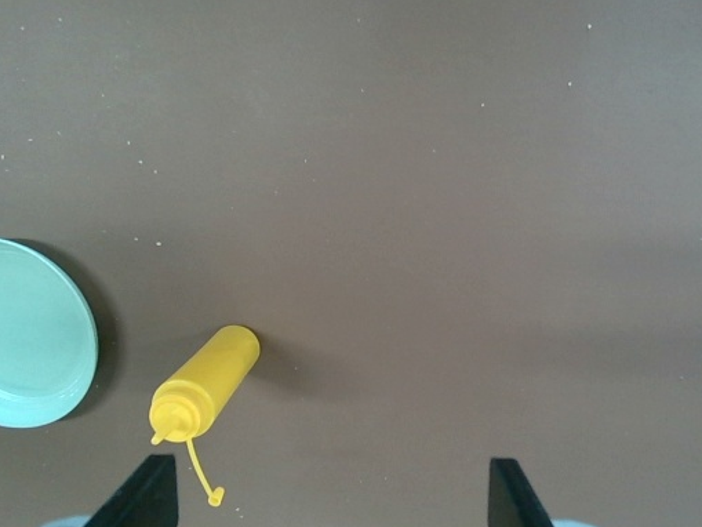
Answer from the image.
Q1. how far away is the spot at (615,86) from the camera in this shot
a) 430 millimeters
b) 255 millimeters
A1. a) 430 millimeters

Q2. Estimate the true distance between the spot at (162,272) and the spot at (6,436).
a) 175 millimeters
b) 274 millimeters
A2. b) 274 millimeters

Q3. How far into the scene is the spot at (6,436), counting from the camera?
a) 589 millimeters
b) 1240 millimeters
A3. a) 589 millimeters

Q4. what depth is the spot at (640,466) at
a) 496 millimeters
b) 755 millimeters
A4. a) 496 millimeters

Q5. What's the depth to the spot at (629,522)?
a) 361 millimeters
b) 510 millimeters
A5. b) 510 millimeters

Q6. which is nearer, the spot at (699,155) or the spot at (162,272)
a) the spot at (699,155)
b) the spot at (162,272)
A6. a) the spot at (699,155)

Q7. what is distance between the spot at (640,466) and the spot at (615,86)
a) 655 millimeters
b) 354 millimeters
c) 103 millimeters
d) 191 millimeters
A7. b) 354 millimeters

